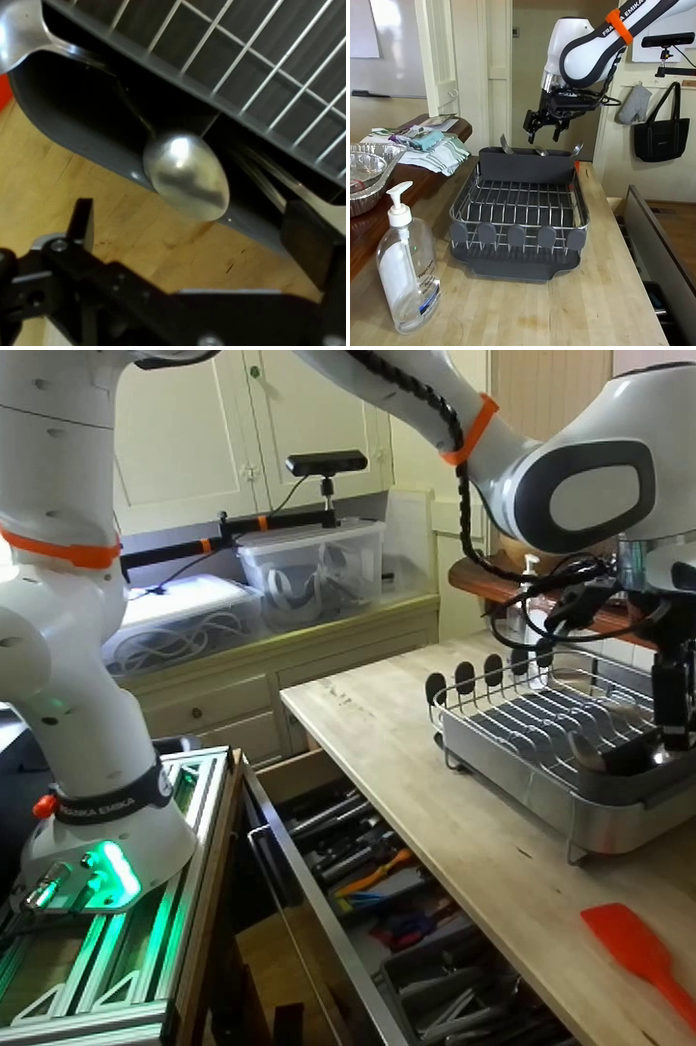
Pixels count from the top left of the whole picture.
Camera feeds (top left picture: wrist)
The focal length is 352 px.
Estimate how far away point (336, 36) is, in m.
0.27
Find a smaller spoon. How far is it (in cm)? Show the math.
Pixel: (187, 178)
Opposite edges: (144, 171), (187, 131)
Size in pixels = sqrt((187 - 144)^2 + (171 - 131)^2) = 59 px
True size: about 2.9 cm
Distance = focal length * true size / size in pixels = 352 * 2.9 / 59 = 17.3 cm
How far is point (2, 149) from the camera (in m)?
0.34
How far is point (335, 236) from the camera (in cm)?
12.6
